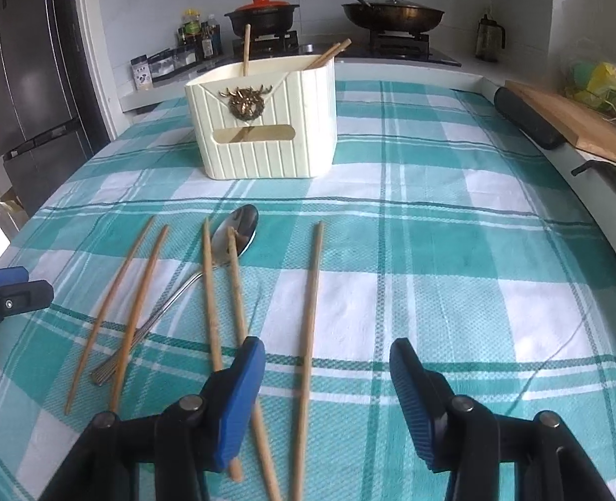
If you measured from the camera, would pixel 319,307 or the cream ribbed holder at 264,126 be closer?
pixel 319,307
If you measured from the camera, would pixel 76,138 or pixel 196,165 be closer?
pixel 196,165
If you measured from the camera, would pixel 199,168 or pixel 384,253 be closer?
pixel 384,253
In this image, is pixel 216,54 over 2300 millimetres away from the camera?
nope
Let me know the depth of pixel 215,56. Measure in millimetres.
1058 millimetres
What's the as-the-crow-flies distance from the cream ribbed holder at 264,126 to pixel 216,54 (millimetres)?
1078 millimetres
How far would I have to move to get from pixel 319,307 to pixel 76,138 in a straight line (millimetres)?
1096 millimetres
